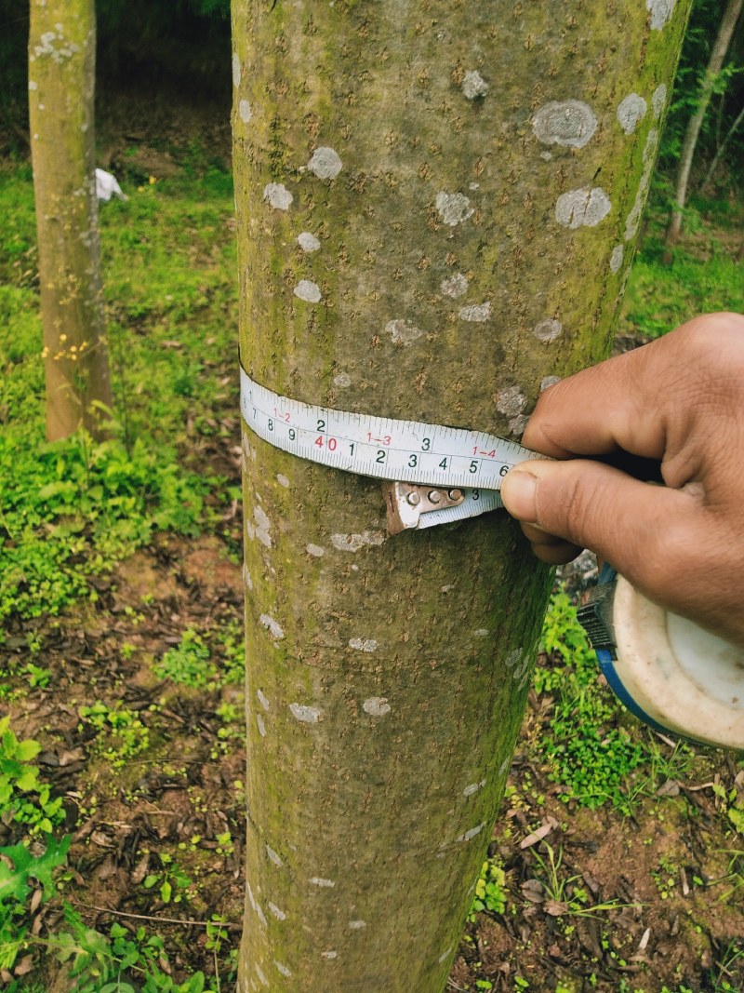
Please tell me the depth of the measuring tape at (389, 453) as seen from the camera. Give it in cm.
29.1 cm

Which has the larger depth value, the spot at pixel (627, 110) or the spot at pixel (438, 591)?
The spot at pixel (438, 591)

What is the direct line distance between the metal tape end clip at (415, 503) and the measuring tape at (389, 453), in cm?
1.9 cm

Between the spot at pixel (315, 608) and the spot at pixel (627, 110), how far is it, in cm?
18.8 cm

